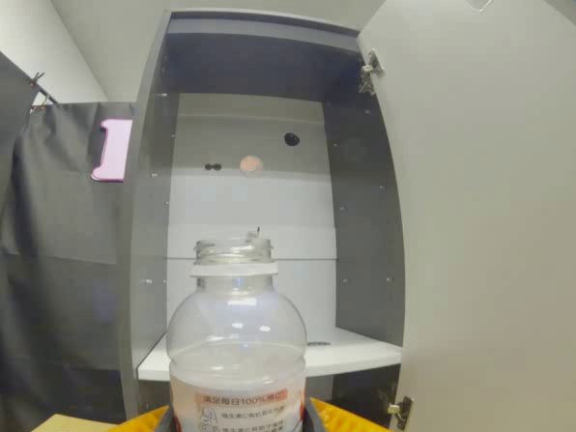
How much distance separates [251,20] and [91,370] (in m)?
1.160

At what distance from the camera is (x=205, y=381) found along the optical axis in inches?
3.95

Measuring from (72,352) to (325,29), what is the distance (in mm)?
1204

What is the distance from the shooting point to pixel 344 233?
636 mm

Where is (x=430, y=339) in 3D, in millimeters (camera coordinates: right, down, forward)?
(184, 164, 326)

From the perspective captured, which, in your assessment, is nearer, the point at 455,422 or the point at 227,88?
the point at 455,422

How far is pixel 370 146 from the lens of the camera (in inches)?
20.96

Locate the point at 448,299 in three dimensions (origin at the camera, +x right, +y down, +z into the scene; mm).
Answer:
(191, 101, 313)

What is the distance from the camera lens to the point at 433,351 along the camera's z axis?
31.4 centimetres

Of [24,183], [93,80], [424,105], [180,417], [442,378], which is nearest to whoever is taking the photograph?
[180,417]

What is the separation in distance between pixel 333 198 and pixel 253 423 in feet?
2.073

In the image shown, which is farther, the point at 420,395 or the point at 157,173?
the point at 157,173

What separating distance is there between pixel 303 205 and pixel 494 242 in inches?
18.41

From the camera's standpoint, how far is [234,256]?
12.6 cm

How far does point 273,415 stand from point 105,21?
9.764ft

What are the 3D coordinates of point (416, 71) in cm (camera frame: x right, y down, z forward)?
(19.2, -23.5, 37.2)

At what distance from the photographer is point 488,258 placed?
26.5 centimetres

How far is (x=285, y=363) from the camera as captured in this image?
112 mm

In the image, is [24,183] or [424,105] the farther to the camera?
[24,183]

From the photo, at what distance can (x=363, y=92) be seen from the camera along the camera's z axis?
0.538 m

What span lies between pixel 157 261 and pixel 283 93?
1.826 ft

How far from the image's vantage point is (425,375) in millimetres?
312

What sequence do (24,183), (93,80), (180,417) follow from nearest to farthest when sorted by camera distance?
1. (180,417)
2. (24,183)
3. (93,80)
